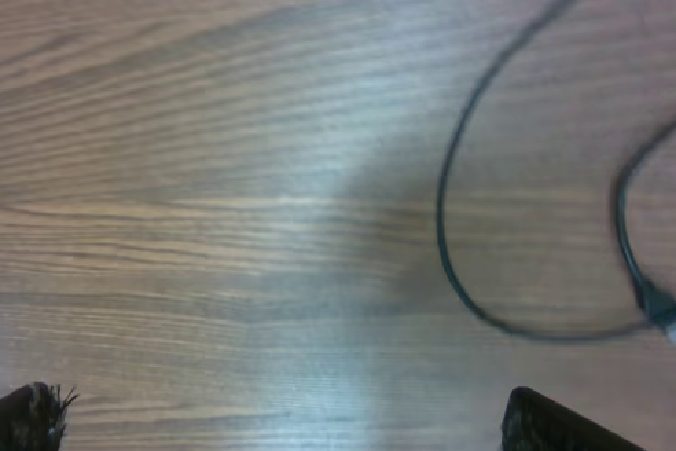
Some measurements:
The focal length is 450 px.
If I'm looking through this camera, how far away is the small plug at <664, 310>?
26.3cm
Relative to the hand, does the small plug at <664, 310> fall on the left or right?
right
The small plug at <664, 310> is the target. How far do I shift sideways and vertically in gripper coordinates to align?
right 22.3cm, then down 7.3cm
